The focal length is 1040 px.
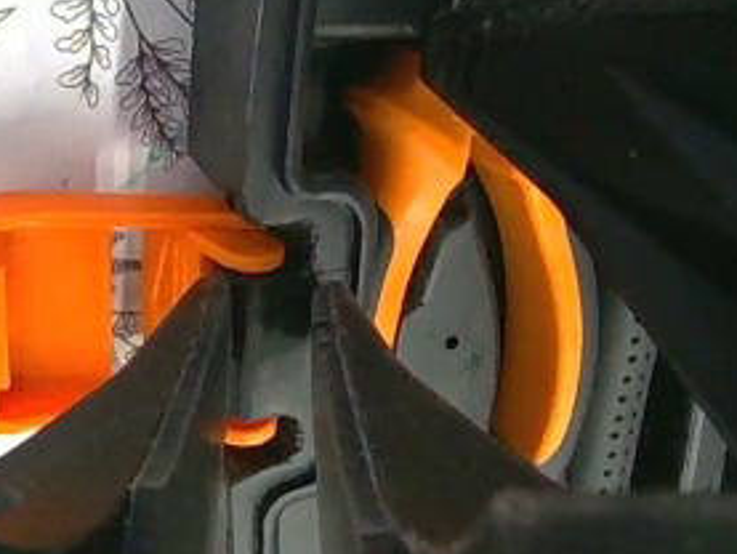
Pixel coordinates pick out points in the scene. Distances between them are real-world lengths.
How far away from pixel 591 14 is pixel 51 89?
0.264ft

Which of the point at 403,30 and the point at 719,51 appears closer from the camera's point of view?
the point at 719,51

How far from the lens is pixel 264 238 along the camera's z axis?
14.5 cm

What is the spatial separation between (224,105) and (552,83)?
0.144ft

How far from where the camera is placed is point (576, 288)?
189mm

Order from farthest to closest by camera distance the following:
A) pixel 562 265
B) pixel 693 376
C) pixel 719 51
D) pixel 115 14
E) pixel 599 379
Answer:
pixel 599 379 > pixel 562 265 > pixel 115 14 > pixel 693 376 > pixel 719 51

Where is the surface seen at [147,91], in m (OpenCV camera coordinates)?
(-0.035, -0.029, 0.160)

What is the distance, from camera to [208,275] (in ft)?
0.474

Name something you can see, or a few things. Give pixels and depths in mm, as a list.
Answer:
- orange latch (33, 312): 158 mm

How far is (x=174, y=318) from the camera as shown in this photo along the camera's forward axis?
0.125m

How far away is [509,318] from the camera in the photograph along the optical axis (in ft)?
0.638

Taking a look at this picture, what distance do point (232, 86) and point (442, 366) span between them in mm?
73

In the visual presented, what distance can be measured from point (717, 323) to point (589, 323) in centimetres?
7.5

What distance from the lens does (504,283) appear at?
7.54 inches

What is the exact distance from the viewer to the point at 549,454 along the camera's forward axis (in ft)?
0.671

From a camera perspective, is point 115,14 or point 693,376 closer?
point 693,376

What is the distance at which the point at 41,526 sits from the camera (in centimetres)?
6.7

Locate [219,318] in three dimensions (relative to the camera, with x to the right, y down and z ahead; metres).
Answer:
(-0.019, 0.005, 0.128)
